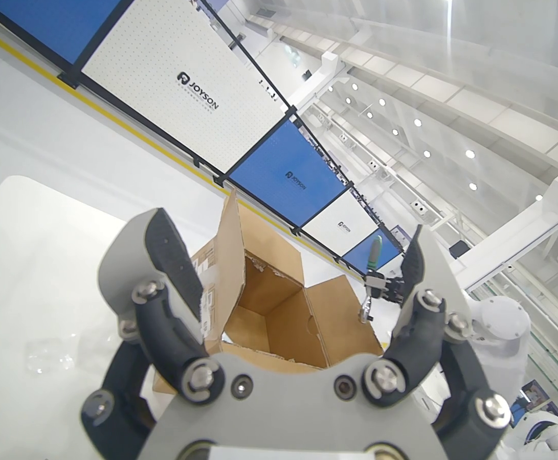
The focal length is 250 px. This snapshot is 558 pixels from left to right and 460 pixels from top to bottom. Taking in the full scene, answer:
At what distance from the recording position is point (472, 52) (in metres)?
4.730

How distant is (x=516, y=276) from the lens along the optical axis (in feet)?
22.698

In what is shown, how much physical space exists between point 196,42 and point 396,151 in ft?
26.179

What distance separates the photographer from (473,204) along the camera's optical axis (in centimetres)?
702.8

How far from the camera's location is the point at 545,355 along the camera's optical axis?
19.868 feet

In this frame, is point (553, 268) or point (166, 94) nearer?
point (166, 94)

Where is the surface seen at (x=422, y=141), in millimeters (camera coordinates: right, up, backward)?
(4679, 2869, -7463)

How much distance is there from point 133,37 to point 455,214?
28.439 ft

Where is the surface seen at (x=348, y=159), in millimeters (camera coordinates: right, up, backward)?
(2346, 2364, -7973)

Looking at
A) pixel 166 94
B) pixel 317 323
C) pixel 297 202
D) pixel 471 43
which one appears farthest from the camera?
pixel 471 43

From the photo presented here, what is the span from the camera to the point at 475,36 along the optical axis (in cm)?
441.1

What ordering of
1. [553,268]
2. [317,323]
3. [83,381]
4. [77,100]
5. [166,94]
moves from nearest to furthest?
[83,381] < [317,323] < [77,100] < [166,94] < [553,268]

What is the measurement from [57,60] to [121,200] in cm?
131.3

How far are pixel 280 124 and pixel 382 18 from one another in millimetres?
6279

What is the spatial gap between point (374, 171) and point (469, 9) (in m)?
4.579

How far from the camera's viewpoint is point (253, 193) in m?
3.137

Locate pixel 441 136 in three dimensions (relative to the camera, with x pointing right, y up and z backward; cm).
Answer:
(474.9, 273.7, -661.3)

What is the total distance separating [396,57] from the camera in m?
6.459

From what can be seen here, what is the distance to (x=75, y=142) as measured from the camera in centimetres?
152.2

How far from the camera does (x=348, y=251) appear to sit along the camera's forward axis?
472.4cm

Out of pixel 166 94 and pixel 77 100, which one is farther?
pixel 166 94

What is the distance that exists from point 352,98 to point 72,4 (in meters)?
8.607
